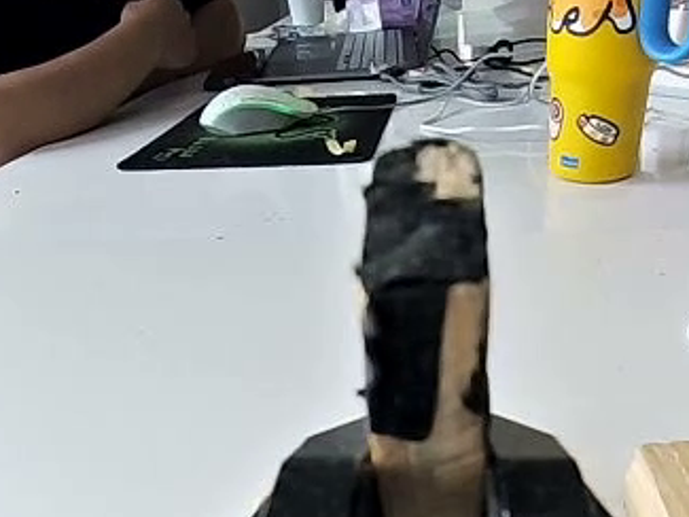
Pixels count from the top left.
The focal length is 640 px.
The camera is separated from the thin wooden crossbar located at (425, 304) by 63 mm.
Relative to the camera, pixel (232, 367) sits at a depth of 317 mm.
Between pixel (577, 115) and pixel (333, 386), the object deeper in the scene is pixel (577, 115).
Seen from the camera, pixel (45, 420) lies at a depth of 294 mm.
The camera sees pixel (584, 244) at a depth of 403 mm.
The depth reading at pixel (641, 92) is 481 mm.
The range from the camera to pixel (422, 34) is 1105 mm.
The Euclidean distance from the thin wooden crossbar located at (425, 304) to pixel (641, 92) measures 484 mm.
